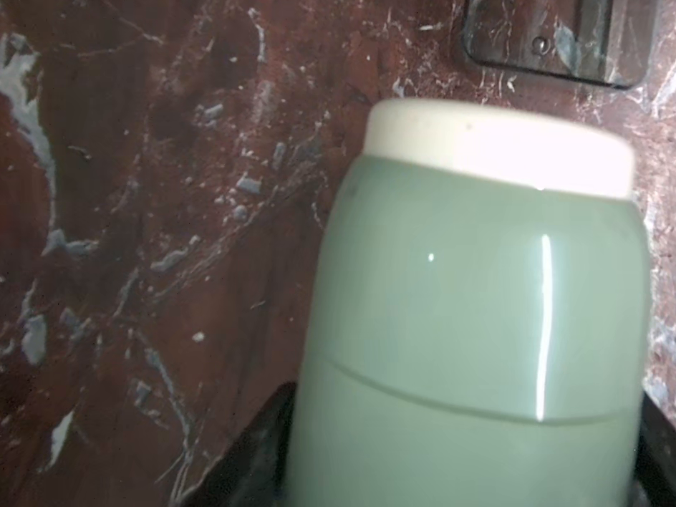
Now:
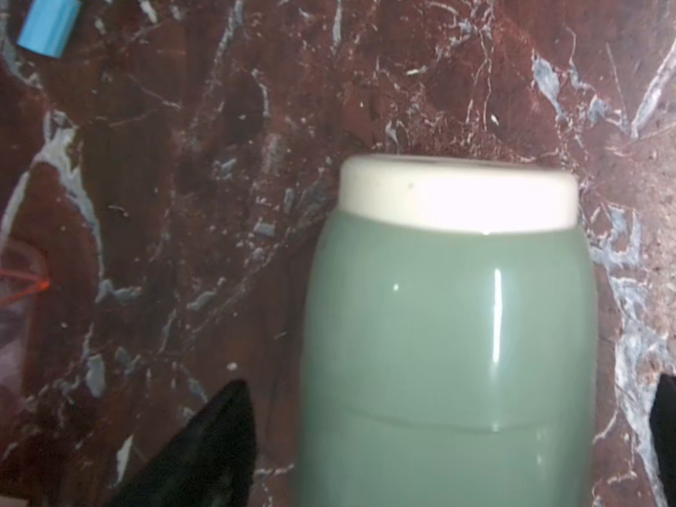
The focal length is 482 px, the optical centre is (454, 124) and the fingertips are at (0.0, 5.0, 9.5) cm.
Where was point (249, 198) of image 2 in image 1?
[234, 150]
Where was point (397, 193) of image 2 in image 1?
[449, 134]
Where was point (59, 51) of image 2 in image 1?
out of view
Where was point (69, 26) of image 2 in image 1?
out of view
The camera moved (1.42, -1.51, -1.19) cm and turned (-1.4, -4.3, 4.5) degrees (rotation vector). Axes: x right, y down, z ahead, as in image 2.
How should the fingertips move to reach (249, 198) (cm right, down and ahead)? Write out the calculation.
Match in image 1: (234, 150)
Lens distortion: small
Without the rotation = (234, 150) rotated by (1.4, 4.3, -4.5) degrees = (279, 153)
Disparity in y = 153 − 198 = -45 px
Pixels from centre = 153 − 124 = 29 px
Depth = (focal length × move down − pixels from centre × move ahead) ÷ disparity = (482 × (-1.51) − 29 × (-1.19)) ÷ (-45) = (-727.82 − (-34.51)) ÷ (-45) = -693.31 ÷ (-45) = 15.4 cm
Right of the camera ≈ -6.6 cm
Down from the camera ≈ 2.2 cm
Offset = (right, down, depth) − fingertips = (-6.6, 2.2, 15.4) − (0.0, 5.0, 9.5) = (-6.6, -2.8, 5.9) cm
Between the fingers? no
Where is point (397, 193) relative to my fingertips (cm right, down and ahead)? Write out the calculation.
Match in image 1: (449, 134)
Lens distortion: small
Without the rotation = (449, 134) rotated by (1.4, 4.3, -4.5) degrees = (486, 121)
Disparity in x = 486 − 397 = 89 px
Pixels from centre = 486 − 454 = 32 px
Depth = (focal length × move right − pixels from centre × move ahead) ÷ disparity = (482 × 1.42 − 32 × (-1.19)) ÷ 89 = (684.44 − (-38.08)) ÷ 89 = 722.52 ÷ 89 = 8.1 cm
Right of the camera = (x − centre x) × depth ÷ focal length = (397 − 454) × 8.1 ÷ 482 = -1.0 cm
Down from the camera = (y − centre y) × depth ÷ focal length = (193 − 124) × 8.1 ÷ 482 = 1.2 cm
Offset = (right, down, depth) − fingertips = (-1.0, 1.2, 8.1) − (0.0, 5.0, 9.5) = (-1.0, -3.8, -1.4) cm
Between the fingers? no
